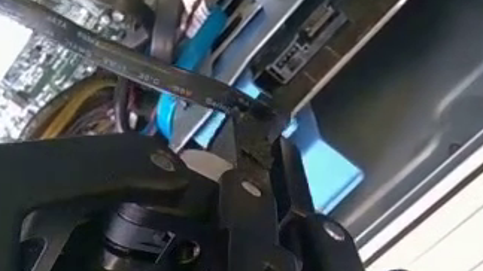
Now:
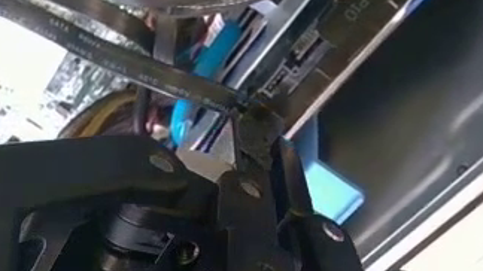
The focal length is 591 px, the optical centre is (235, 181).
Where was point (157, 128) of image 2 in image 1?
[134, 115]
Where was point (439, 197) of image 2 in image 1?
[433, 174]
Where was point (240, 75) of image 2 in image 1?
[243, 53]
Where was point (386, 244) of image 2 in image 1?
[383, 221]
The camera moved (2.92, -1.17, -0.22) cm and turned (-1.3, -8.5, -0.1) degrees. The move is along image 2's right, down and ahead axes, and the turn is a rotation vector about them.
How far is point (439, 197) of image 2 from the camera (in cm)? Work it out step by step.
Same point in image 1: (433, 174)
Lens distortion: small
Without the rotation = (433, 174) rotated by (1.3, 8.5, 0.1) degrees = (537, 160)
Parallax in x = 537 - 439 = 98 px
Pixels from centre = 537 - 235 = 302 px
Depth = (focal length * move right - pixels from centre * move ahead) / parallax = (591 * 2.92 - 302 * (-0.22)) / 98 = (1725.72 - (-66.44)) / 98 = 1792.16 / 98 = 18.3 cm
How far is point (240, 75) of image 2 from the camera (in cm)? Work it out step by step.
Same point in image 1: (243, 53)
Lens distortion: small
Without the rotation = (243, 53) rotated by (1.3, 8.5, 0.1) degrees = (332, 37)
Parallax in x = 332 - 240 = 92 px
Pixels from centre = 332 - 235 = 97 px
Depth = (focal length * move right - pixels from centre * move ahead) / parallax = (591 * 2.92 - 97 * (-0.22)) / 92 = (1725.72 - (-21.34)) / 92 = 1747.06 / 92 = 19.0 cm
